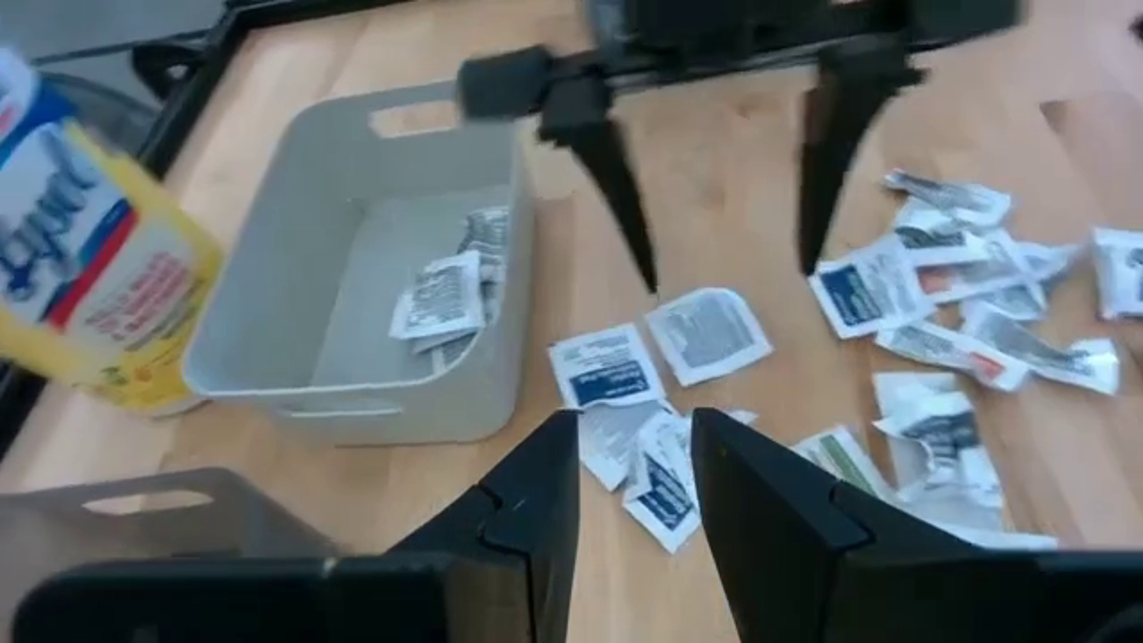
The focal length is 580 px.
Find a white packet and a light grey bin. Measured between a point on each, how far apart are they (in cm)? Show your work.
White packet: pixel (704, 327), depth ≈ 30.3 cm
Light grey bin: pixel (367, 199), depth ≈ 39.1 cm
Gap across the image ≈ 22.7 cm
Depth gap = 39.1 - 30.3 = 8.8 cm
Distance = sqrt(gap across the image^2 + depth gap^2) = sqrt(22.7^2 + 8.8^2) = 24.3 cm
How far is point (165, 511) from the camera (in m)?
0.248
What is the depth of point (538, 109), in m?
0.205
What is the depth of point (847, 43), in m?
0.190
